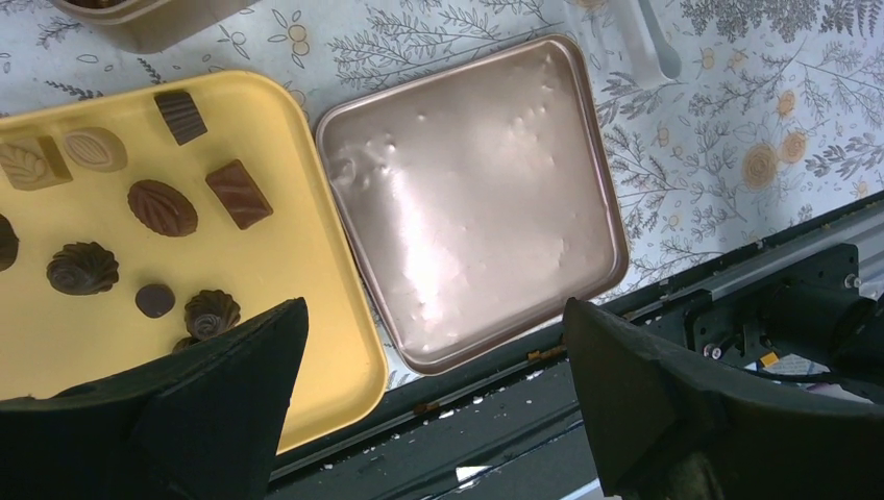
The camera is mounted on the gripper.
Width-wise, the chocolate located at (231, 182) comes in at 2 centimeters.
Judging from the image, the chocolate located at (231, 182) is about 3 centimeters long.
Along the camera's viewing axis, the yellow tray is 24 centimeters out.
